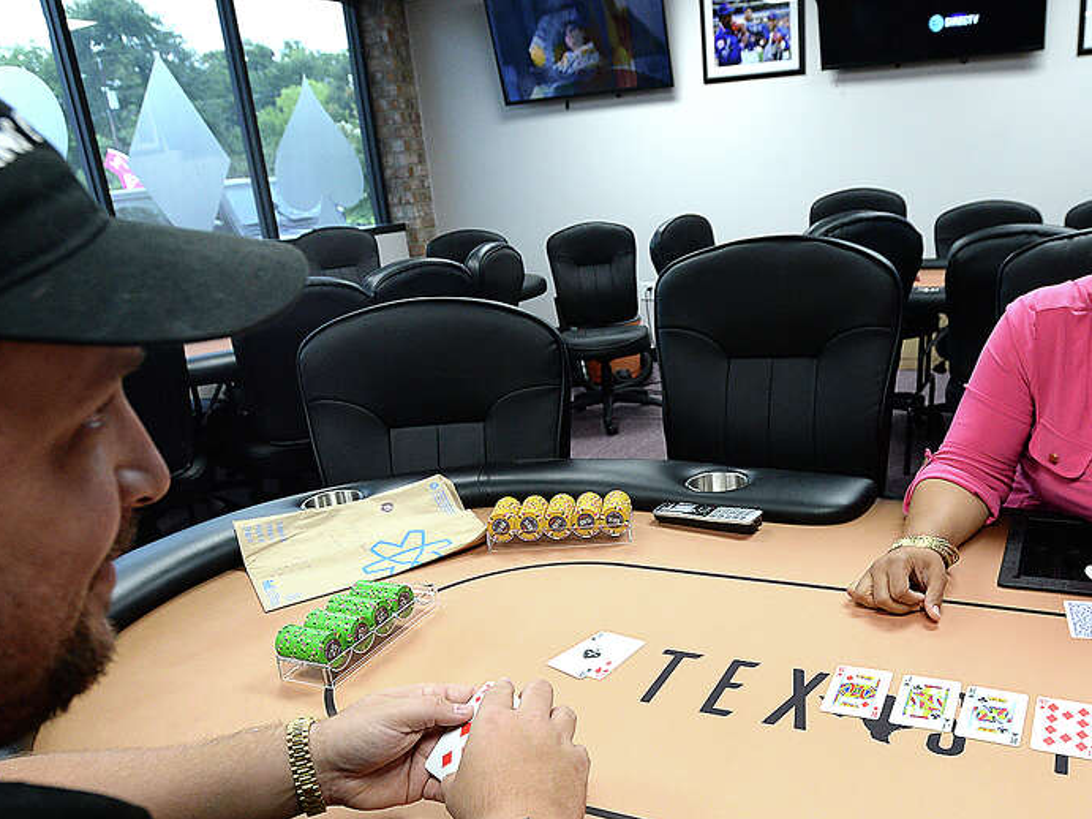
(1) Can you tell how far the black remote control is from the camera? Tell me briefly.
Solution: 131.1 centimeters.
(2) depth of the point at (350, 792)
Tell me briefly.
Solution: 85.0 centimeters or so.
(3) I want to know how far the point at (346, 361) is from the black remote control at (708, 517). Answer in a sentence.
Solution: That's roughly 61.4 centimeters.
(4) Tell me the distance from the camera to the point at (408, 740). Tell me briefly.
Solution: 85.6 centimeters.
